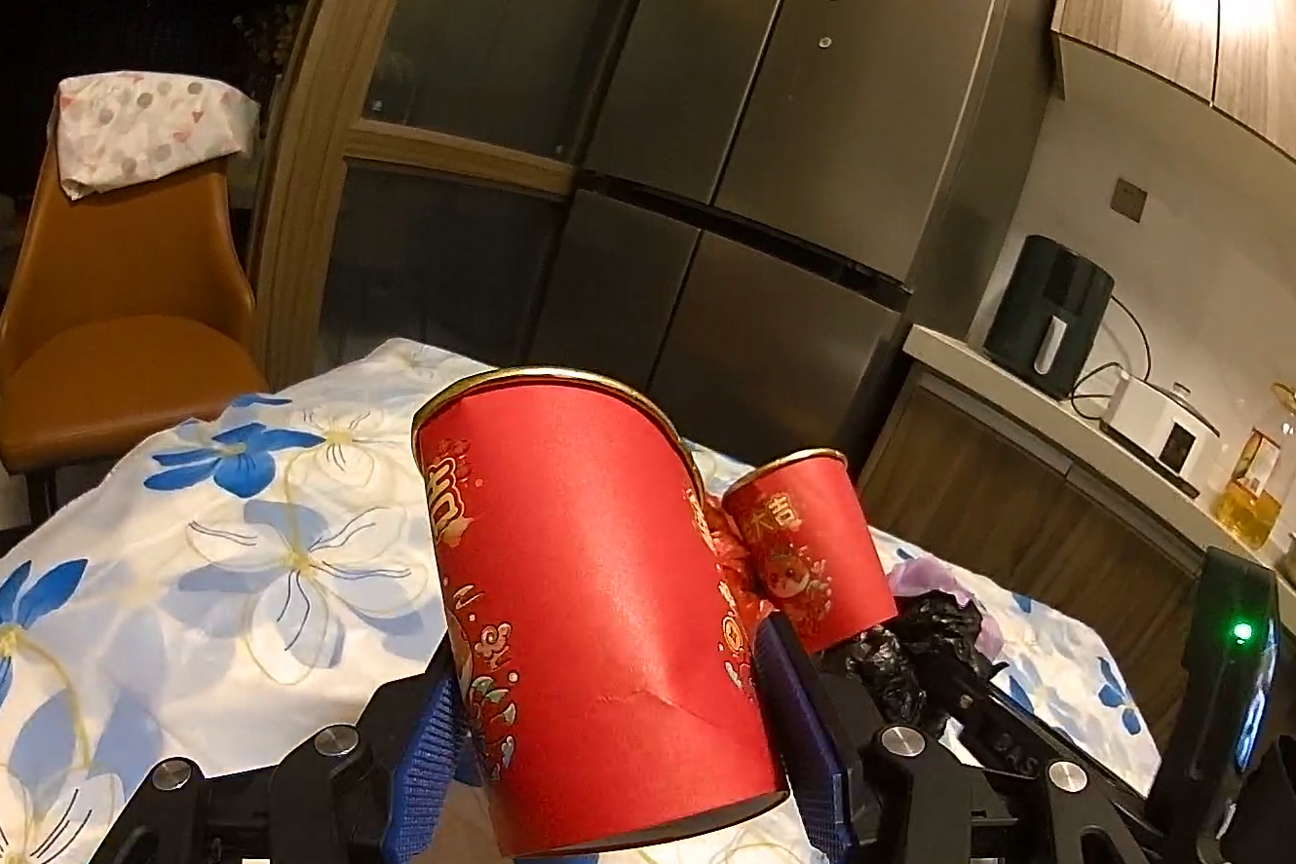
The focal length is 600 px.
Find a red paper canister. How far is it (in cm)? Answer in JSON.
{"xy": [597, 637], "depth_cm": 8.3}
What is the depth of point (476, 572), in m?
0.094
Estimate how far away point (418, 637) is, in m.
0.214
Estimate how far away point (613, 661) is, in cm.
8.2
